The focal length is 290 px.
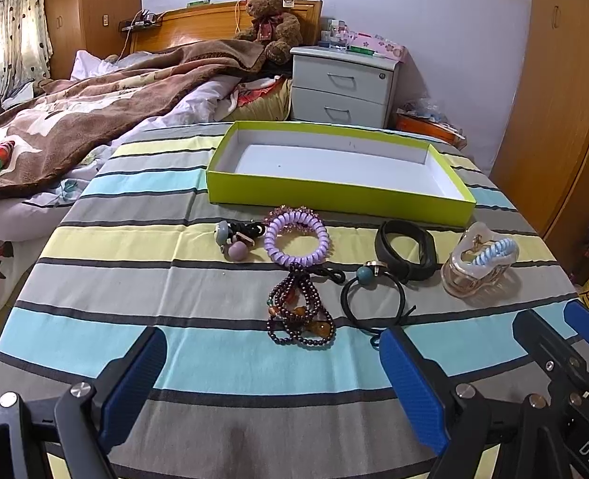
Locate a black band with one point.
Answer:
(406, 246)

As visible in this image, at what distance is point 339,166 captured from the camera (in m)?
0.342

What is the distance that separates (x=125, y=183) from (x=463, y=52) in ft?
4.993

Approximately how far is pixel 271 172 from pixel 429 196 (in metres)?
0.170

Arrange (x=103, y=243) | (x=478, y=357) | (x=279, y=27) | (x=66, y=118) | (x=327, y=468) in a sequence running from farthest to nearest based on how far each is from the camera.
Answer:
(x=279, y=27)
(x=66, y=118)
(x=103, y=243)
(x=478, y=357)
(x=327, y=468)

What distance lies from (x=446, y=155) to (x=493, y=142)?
3.845 feet

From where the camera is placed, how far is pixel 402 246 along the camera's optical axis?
9.77 inches

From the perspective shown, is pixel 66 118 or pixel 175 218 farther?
pixel 66 118

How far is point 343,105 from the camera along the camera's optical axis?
1.022 m

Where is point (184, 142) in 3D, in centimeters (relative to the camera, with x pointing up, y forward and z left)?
(14.0, 37.7, 15.4)

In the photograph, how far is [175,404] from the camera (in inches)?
5.19

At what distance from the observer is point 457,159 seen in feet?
1.390

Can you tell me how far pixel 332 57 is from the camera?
0.913m

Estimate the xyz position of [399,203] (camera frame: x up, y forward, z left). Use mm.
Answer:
(35, 264, -101)

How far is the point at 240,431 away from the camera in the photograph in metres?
0.127

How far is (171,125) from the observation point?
1.968 ft

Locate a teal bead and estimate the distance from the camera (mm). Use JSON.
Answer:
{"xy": [375, 297], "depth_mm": 204}

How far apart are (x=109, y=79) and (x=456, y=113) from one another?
171.7 cm

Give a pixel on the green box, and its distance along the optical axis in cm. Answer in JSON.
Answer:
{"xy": [337, 196], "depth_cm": 26.1}

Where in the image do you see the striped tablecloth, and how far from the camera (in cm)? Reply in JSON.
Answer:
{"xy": [229, 368], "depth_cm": 15.4}

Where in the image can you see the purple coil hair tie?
[297,241]

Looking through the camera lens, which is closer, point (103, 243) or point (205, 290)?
point (205, 290)

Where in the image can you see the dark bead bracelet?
[300, 312]
